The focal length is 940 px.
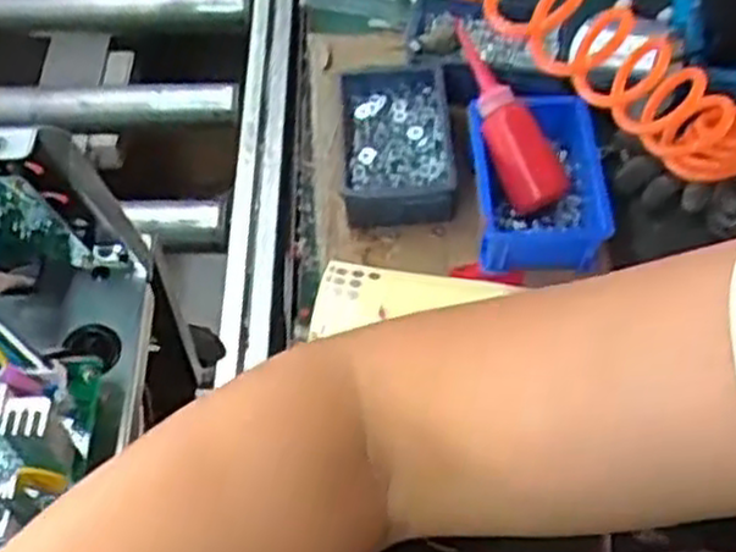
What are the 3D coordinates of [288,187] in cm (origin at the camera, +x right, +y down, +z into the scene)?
(-6.9, -7.6, 80.8)

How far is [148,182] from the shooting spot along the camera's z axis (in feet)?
4.24

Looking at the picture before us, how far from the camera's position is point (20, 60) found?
116.6 centimetres

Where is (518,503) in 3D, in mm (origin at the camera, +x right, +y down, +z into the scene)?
(45, 68, 282)

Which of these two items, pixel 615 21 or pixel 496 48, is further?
pixel 496 48

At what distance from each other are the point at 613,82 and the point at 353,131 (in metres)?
0.22

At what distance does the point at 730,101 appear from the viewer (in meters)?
0.74

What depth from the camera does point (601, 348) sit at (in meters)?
0.26

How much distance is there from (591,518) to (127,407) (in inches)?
9.47

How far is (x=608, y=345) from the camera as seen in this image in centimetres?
26.2

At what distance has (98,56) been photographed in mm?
1234

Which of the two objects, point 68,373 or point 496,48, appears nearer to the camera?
point 68,373

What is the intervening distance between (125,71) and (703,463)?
3.784ft

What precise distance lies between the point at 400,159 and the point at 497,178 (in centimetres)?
8.8

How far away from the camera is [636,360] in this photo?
0.853ft

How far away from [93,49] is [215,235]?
49.6 centimetres

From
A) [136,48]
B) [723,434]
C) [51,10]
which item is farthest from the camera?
[136,48]

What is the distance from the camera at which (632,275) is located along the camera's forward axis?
0.29m

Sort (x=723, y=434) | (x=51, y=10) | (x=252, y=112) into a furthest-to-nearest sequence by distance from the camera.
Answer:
1. (x=51, y=10)
2. (x=252, y=112)
3. (x=723, y=434)

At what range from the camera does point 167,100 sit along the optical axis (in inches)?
36.65

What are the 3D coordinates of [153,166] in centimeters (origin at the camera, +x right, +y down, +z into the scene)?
(-28.8, -14.7, 124.8)

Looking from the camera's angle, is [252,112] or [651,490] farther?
[252,112]

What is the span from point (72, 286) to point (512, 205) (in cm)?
41.0
